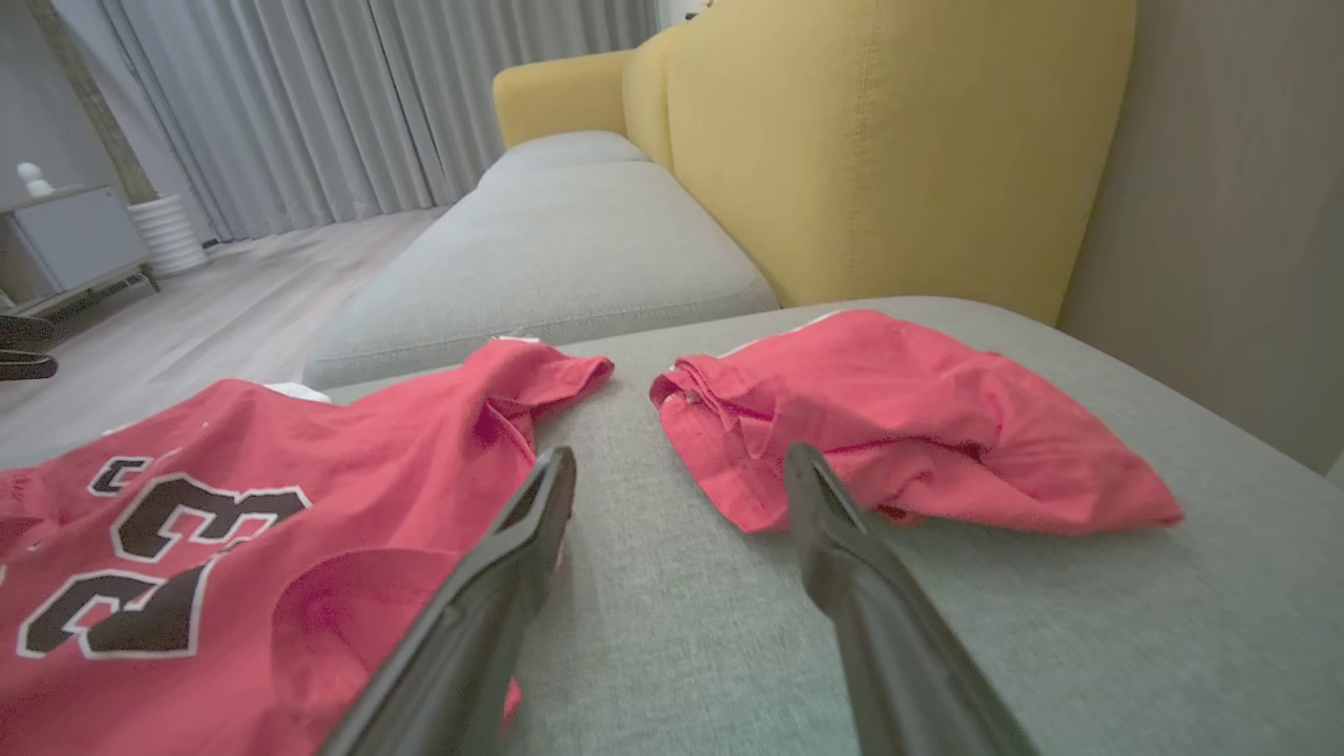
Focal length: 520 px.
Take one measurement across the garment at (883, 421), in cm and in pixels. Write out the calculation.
True span ≈ 18.5 cm
Edges: (660, 419), (1101, 423)
Apparent span = √((1101 - 660)² + (423 - 419)²) = 441 px
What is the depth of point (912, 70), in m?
0.447
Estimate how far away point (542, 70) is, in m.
2.372
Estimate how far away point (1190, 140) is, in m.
0.456
